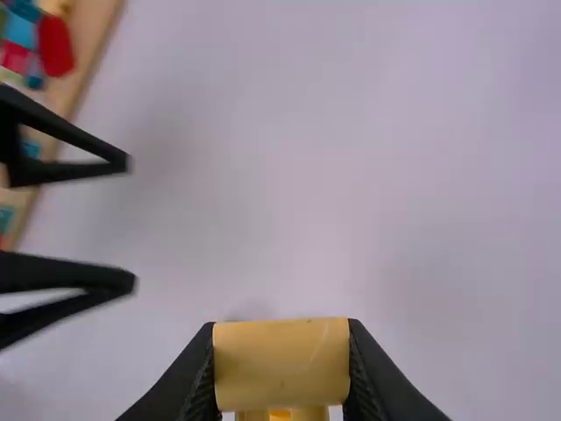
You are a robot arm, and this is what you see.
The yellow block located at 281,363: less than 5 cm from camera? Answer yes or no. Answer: No.
